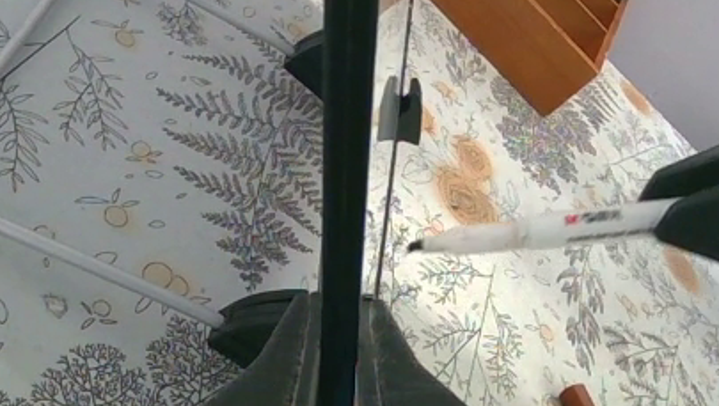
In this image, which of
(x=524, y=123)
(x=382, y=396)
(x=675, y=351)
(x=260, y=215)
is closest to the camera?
(x=382, y=396)

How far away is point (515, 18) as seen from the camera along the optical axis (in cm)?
51.7

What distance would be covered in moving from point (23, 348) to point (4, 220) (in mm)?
40

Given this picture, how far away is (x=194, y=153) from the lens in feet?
0.993

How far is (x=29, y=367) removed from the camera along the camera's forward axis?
0.211 metres

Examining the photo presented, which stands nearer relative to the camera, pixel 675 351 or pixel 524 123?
pixel 675 351

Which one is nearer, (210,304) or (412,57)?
(210,304)

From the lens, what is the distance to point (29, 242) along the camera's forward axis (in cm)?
23.0

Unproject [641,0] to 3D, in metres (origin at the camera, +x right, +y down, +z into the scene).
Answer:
(0.276, -0.198, 0.750)

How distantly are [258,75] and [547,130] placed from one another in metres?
0.254

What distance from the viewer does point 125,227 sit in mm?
261

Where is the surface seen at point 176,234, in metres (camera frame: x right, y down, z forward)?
(-0.066, 0.012, 0.273)

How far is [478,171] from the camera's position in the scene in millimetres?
441

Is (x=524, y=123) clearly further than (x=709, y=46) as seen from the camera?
No

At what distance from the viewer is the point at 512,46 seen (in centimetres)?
52.6

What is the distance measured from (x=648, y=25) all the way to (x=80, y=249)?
665 mm

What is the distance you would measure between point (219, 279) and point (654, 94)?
645mm

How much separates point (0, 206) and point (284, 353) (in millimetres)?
164

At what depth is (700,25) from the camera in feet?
2.439

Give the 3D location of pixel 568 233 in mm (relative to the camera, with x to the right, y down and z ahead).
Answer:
(58, 9, 214)

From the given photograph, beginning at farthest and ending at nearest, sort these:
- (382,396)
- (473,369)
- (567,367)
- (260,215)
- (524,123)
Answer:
(524,123) → (567,367) → (473,369) → (260,215) → (382,396)

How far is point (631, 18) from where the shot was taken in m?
0.763
